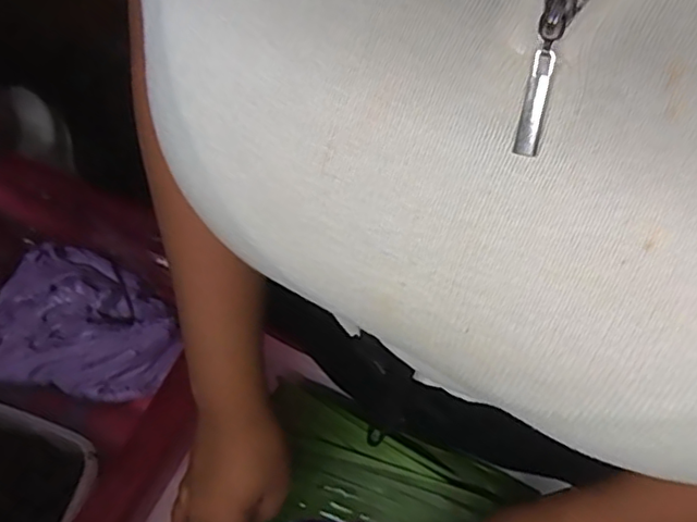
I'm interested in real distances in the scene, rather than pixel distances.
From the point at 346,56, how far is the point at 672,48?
8.0cm

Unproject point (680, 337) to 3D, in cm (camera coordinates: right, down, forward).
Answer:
(8.3, 1.9, 15.6)

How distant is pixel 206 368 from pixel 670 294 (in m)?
0.304

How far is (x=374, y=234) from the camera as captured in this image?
18.8cm

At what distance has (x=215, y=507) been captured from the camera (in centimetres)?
40.1

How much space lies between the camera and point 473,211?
0.560 ft

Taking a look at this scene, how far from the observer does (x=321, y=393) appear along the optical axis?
567mm

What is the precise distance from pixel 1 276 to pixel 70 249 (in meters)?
0.067

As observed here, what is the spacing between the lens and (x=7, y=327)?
579mm

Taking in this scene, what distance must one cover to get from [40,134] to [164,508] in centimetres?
83.0

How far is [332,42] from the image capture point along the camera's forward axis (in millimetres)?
173

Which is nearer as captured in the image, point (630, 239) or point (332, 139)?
point (630, 239)

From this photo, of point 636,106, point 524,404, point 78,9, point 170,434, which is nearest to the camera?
point 636,106

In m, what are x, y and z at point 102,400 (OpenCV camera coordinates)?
(-0.218, 0.124, 0.573)

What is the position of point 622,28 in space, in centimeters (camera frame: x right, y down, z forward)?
(6.3, -5.4, 14.4)

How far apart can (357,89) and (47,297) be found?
48.7 cm

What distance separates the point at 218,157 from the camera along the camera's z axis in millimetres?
206

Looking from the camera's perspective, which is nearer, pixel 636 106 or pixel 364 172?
pixel 636 106

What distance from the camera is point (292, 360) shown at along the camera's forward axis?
1.878ft

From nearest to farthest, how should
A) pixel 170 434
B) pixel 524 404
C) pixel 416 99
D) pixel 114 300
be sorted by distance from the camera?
pixel 416 99, pixel 524 404, pixel 170 434, pixel 114 300

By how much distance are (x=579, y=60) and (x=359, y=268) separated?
0.285ft

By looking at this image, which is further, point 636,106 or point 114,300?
point 114,300

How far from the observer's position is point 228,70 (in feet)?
0.635
